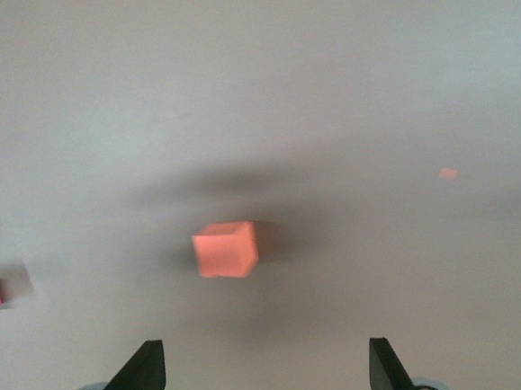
right of the claw: the orange block at (224, 250)? Return a boolean.

False

What forward advance puts the fingertips level with the orange block at (224, 250)? Answer in mm. Just the number.

264

